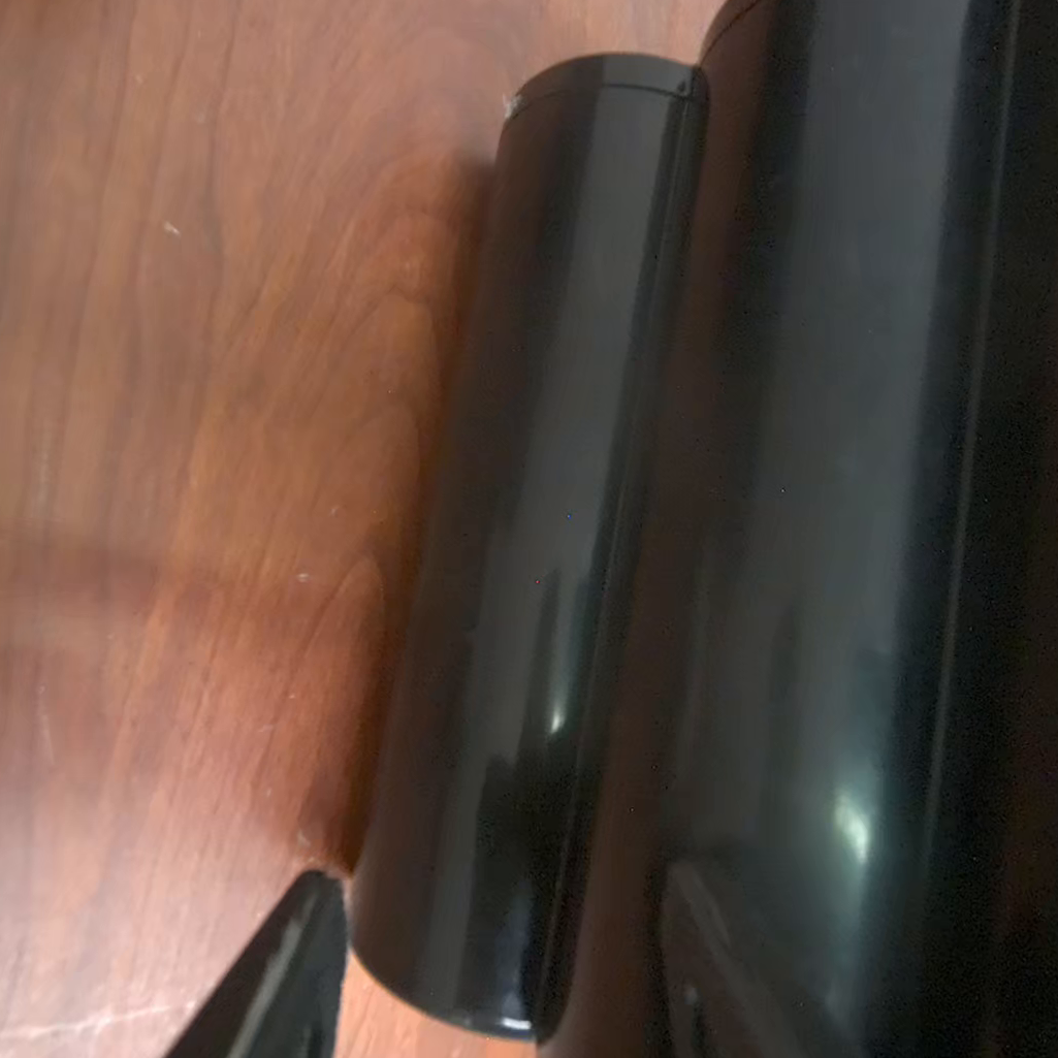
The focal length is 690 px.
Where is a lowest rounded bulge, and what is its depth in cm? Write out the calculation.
Location: (500, 501)
Edge pixels: (446, 1023), (603, 53)
Size in pixels = sqrt((603 - 446)^2 + (1023 - 53)^2) = 983 px
Physical size: about 17.5 cm
Depth = focal length * physical size / size in pixels = 690 * 17.5 / 983 = 12.3 cm
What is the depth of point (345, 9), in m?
0.161
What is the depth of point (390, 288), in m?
0.174
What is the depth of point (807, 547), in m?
0.096
